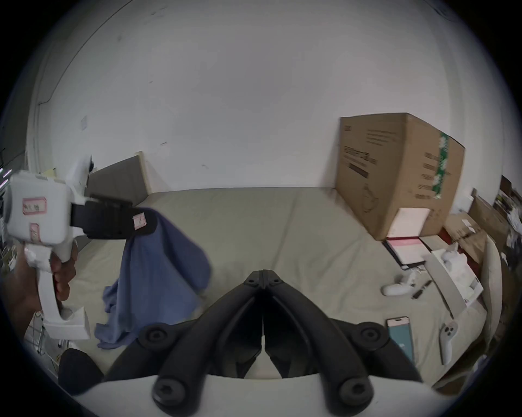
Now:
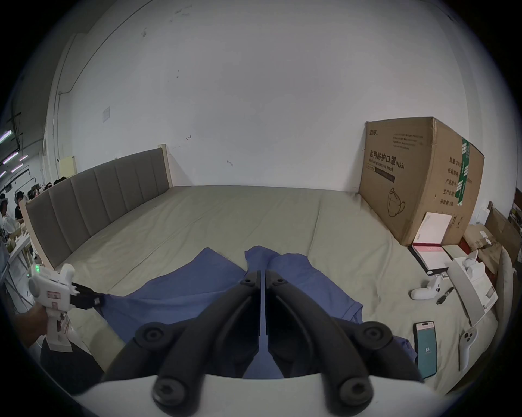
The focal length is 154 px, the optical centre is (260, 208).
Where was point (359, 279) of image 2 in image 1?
[328, 278]
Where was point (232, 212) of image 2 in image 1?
[208, 217]
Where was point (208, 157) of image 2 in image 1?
[184, 161]
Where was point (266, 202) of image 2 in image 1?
[241, 203]
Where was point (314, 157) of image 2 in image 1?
[288, 155]
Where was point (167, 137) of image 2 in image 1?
[144, 144]
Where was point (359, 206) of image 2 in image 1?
[333, 202]
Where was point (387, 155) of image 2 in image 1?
[361, 151]
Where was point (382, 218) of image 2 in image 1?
[357, 213]
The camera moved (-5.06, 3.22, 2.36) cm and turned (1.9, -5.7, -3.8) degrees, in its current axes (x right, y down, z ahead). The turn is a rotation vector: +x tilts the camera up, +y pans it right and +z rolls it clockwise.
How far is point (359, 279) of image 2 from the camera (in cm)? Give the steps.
Same point in image 1: (328, 278)
Lens distortion: too large to triangulate
Estimated depth ≈ 33.7 cm
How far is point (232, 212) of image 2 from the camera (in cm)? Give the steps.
Same point in image 1: (208, 217)
Lens distortion: small
With the camera's turn undone = (208, 217) rotated by (-1.9, 5.7, 3.8) degrees = (224, 219)
Parallax in x = 224 - 232 = -8 px, too small to triangulate
Estimated depth ≈ 71.6 cm
